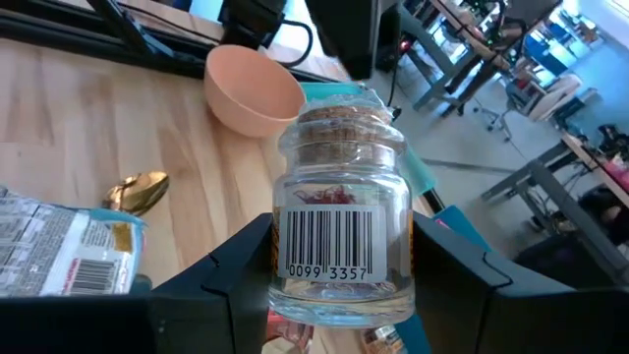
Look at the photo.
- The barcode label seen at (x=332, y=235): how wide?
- 18 millimeters.
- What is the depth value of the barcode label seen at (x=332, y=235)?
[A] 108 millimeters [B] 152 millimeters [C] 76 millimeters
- C
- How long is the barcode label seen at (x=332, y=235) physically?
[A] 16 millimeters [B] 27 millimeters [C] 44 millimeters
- B
